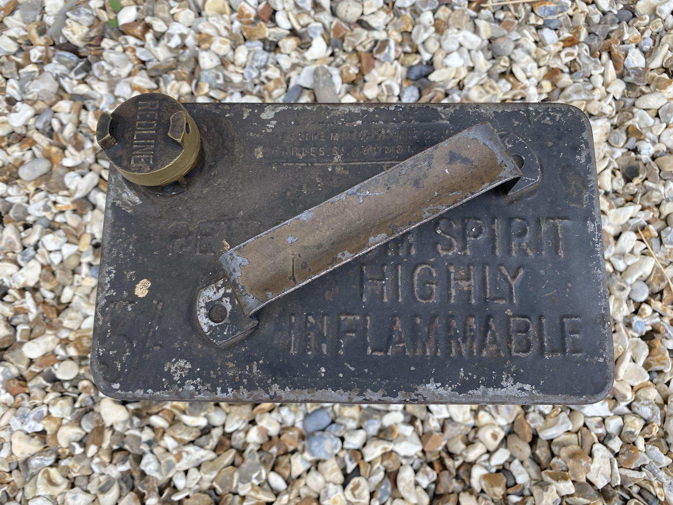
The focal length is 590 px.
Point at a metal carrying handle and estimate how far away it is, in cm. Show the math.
Pixel: (350, 227)
Edge pixels: (197, 313), (501, 141)
Size in the image = √((501 - 197)² + (313 - 141)²) = 349 px
Actual size ≈ 15.8 cm
Depth = focal length × actual size / size in the image = 590 × 15.8 / 349 = 26.7 cm
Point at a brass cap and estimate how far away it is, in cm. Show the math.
Pixel: (149, 138)
Edge pixels: (98, 124), (198, 153)
Size in the image = √((198 - 98)² + (153 - 124)²) = 104 px
Actual size ≈ 4.9 cm
Depth = focal length × actual size / size in the image = 590 × 4.9 / 104 = 27.8 cm
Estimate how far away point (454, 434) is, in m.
0.368
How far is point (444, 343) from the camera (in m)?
0.287
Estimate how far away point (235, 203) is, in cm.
29.9
